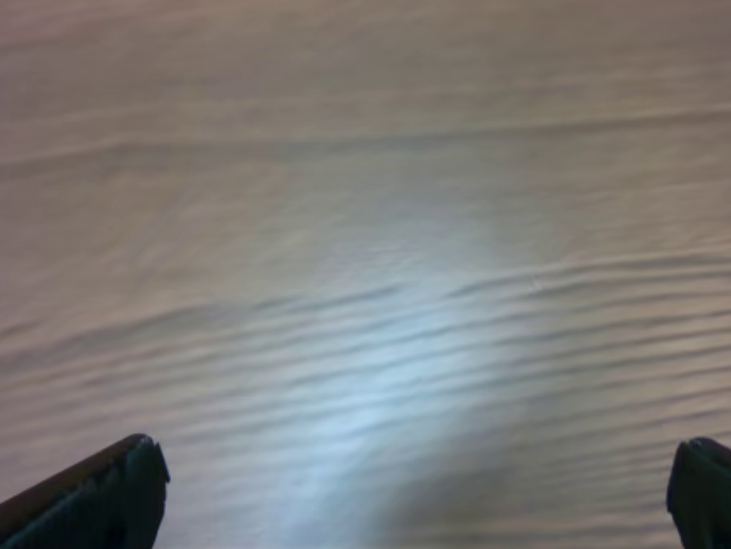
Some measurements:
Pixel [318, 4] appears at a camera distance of 0.344 metres.
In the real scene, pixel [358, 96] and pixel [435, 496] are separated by 0.225 metres, point to point.
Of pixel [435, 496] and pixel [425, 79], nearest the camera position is pixel [435, 496].
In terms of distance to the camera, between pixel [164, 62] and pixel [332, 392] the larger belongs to pixel [164, 62].
